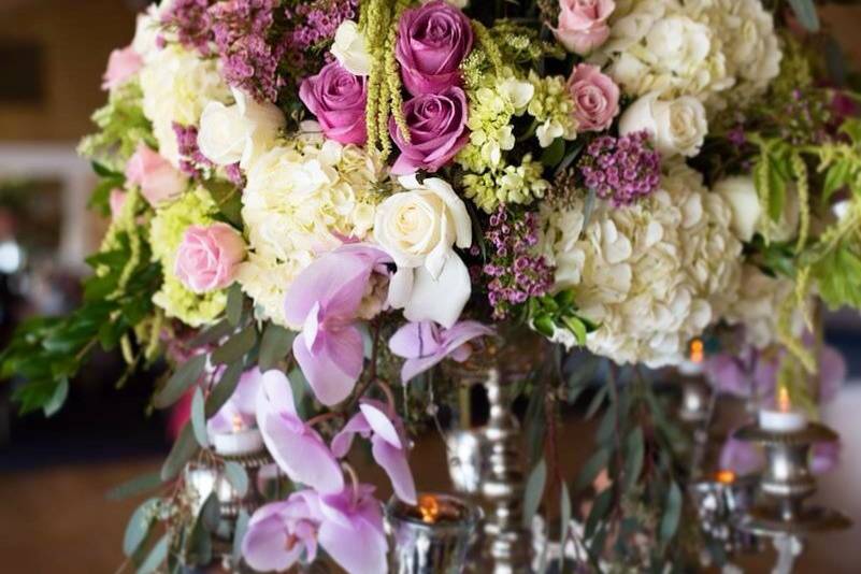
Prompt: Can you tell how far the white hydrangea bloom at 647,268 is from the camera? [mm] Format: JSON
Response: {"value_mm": 1172}

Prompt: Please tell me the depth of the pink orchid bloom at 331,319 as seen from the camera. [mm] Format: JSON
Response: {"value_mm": 1088}

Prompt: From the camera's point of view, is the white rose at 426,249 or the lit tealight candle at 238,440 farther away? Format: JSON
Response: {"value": "lit tealight candle"}

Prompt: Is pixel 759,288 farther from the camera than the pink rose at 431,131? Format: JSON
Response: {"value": true}

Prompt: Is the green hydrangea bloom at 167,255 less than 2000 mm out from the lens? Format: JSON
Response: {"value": true}

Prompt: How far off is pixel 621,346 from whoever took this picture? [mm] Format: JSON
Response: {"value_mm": 1206}

